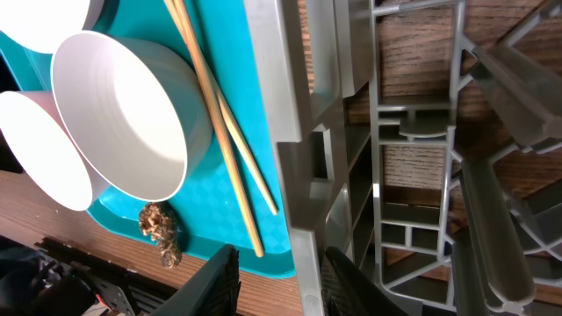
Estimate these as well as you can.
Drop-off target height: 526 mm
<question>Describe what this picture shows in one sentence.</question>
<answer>A wrist or hand-held camera looks down past black gripper fingers at a grey metal rack beside a blue tray holding white cups or bowls and two thin wooden sticks, all on a wooden surface.</answer>
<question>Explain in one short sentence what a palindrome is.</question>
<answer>A palindrome is a word or phrase that reads the same forwards and backwards.</answer>
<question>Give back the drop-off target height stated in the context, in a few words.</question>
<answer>526 mm</answer>
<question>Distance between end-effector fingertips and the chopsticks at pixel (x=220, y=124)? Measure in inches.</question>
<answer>Measured from the fingertips, the chopsticks at pixel (x=220, y=124) is 4.9 inches away.</answer>
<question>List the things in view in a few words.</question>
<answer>Grey rack, blue tray, white cups or bowls, wooden sticks, small brown object, black gripper</answer>
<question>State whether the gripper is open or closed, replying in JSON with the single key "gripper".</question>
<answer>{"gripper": "open"}</answer>
